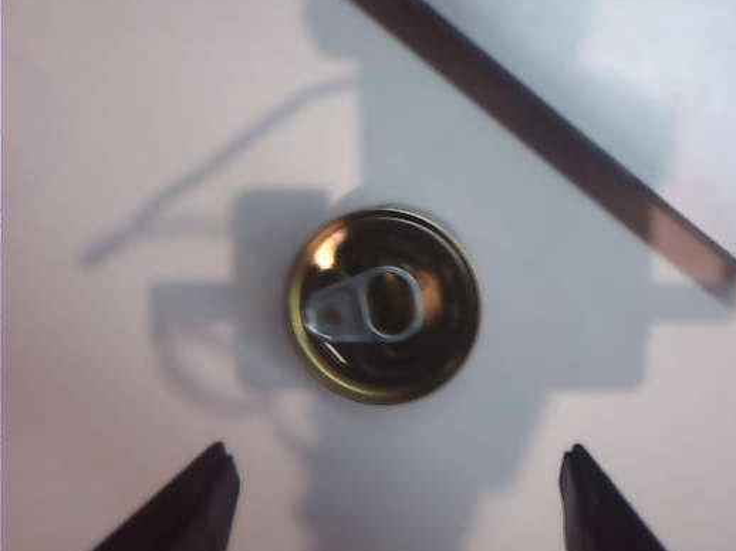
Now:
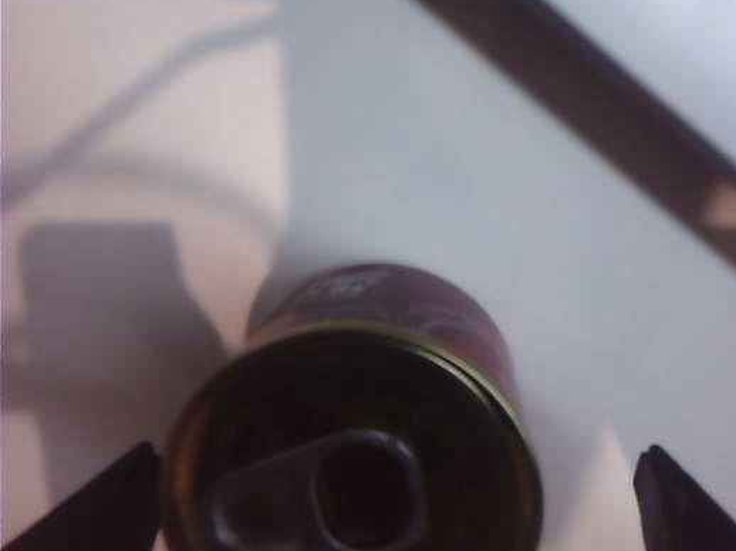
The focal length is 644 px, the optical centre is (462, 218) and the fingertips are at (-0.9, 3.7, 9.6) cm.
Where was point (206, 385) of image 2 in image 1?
[307, 243]
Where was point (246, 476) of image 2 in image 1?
[327, 293]
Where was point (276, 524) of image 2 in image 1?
[343, 321]
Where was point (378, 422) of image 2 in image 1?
[398, 264]
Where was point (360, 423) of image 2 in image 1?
[388, 264]
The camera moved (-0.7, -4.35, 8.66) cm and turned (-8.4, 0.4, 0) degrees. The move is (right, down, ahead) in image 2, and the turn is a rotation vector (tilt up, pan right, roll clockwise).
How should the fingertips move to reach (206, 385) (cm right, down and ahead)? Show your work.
Same point in image 1: (307, 243)
Lens distortion: small
Corrected for the turn = (307, 243) rotated by (8.4, -0.4, 0) degrees = (301, 148)
Shift in y = 148 - 385 = -237 px
Pixels from centre = 148 - 218 = -70 px
Depth = (focal length * move down - pixels from centre * move ahead) / shift = (644 * (-4.35) - (-70) * 8.66) / (-237) = (-2801.4 - (-606.2)) / (-237) = -2195.2 / (-237) = 9.3 cm
Right of the camera = (x - centre x) * depth / focal length = (206 - 462) * 9.3 / 644 = -3.7 cm
Down from the camera = (y - centre y) * depth / focal length = (385 - 218) * 9.3 / 644 = 2.4 cm
Offset = (right, down, depth) - fingertips = (-3.7, 2.4, 9.3) - (-0.9, 3.7, 9.6) = (-2.8, -1.3, -0.3) cm
Would the fingertips close on that exact spot? maybe
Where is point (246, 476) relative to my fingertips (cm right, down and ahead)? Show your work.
Same point in image 1: (327, 293)
Lens distortion: small
Corrected for the turn = (327, 293) rotated by (8.4, -0.4, 0) degrees = (323, 198)
Shift in y = 198 - 476 = -278 px
Pixels from centre = 198 - 218 = -20 px
Depth = (focal length * move down - pixels from centre * move ahead) / shift = (644 * (-4.35) - (-20) * 8.66) / (-278) = (-2801.4 - (-173.2)) / (-278) = -2628.2 / (-278) = 9.5 cm
Right of the camera = (x - centre x) * depth / focal length = (246 - 462) * 9.5 / 644 = -3.2 cm
Down from the camera = (y - centre y) * depth / focal length = (476 - 218) * 9.5 / 644 = 3.8 cm
Offset = (right, down, depth) - fingertips = (-3.2, 3.8, 9.5) - (-0.9, 3.7, 9.6) = (-2.3, 0.1, -0.1) cm
Would the fingertips close on that exact spot? maybe
